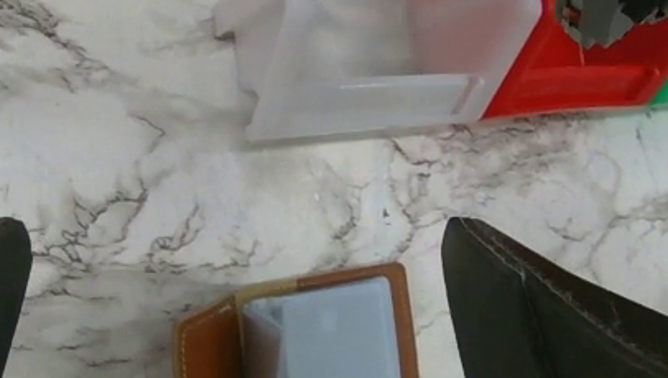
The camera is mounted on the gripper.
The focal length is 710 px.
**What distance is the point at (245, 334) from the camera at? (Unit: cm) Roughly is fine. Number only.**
29

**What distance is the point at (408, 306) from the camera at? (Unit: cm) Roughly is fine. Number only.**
35

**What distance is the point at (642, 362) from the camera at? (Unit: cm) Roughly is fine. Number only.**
8

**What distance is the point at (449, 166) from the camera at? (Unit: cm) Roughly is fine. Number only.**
38

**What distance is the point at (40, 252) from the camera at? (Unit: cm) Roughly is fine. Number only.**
27

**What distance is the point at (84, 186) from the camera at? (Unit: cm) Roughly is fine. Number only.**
28

